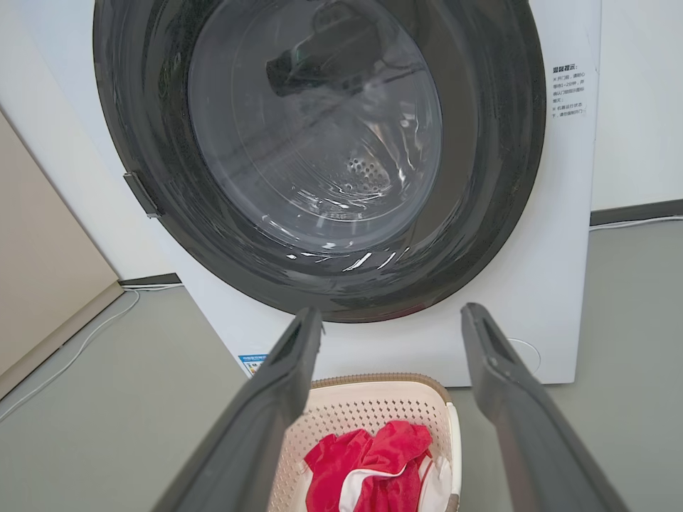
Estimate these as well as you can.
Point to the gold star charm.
There isn't a gold star charm in this view.
Please compare the surface at (209, 153) and the surface at (490, 160) and say which is nearer to the camera. Tell me briefly.
The surface at (490, 160) is closer.
